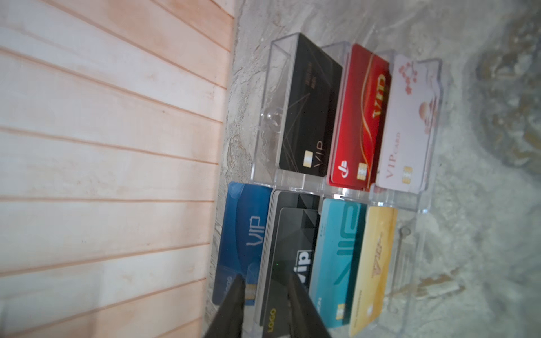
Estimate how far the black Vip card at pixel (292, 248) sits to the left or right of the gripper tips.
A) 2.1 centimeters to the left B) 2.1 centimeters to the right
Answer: B
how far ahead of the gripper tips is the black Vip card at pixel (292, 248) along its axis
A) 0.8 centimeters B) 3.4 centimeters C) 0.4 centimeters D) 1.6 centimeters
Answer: B
